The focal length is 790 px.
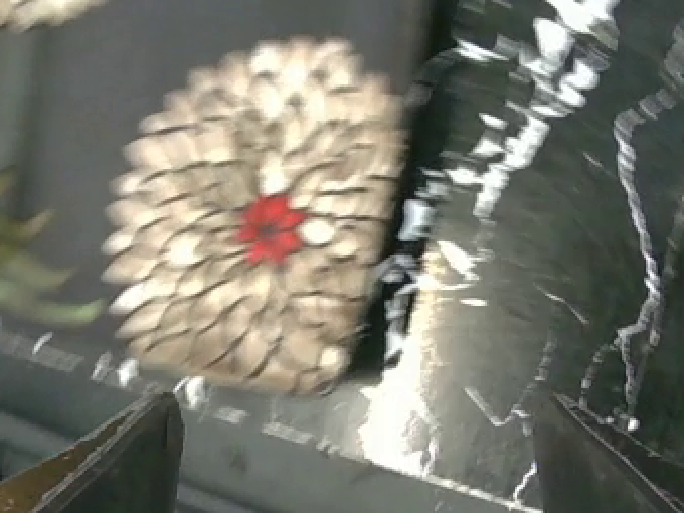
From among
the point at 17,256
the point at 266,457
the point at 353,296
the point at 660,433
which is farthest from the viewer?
the point at 17,256

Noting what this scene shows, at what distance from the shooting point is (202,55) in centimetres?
31.4

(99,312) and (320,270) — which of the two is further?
(99,312)

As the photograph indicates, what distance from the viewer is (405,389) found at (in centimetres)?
27.5

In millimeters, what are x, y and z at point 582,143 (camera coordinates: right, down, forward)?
(79, -37, 258)

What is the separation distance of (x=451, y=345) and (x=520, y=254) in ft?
0.13

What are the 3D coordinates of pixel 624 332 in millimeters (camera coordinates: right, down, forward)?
(90, 24, 248)

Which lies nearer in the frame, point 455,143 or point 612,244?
point 612,244

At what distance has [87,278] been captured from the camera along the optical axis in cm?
31.8

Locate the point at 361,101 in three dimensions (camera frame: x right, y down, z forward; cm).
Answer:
(0.7, -5.4, 28.1)

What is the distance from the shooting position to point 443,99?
277 mm

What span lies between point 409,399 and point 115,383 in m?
0.13

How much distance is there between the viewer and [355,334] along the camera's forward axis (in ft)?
0.87

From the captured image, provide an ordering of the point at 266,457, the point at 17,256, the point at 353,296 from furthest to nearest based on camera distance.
the point at 17,256 → the point at 266,457 → the point at 353,296

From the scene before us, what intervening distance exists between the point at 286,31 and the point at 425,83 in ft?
0.19

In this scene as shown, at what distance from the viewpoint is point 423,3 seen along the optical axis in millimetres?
280

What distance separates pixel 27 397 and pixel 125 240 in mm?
89

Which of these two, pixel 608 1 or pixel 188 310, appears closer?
pixel 608 1

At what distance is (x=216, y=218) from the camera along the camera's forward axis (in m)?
0.30

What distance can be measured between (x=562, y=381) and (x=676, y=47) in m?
0.11

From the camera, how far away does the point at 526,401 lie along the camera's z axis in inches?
10.17

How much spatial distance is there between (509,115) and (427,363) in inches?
3.49

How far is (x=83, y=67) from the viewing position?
0.33 m
